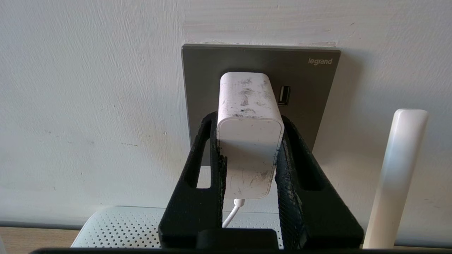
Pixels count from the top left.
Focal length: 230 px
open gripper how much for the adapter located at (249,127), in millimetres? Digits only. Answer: 29
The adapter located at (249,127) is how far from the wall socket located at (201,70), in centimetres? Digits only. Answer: 5.1
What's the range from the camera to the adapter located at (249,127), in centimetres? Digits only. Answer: 9.8
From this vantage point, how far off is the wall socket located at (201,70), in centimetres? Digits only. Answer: 13.0
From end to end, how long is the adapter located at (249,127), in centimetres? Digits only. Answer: 6.8
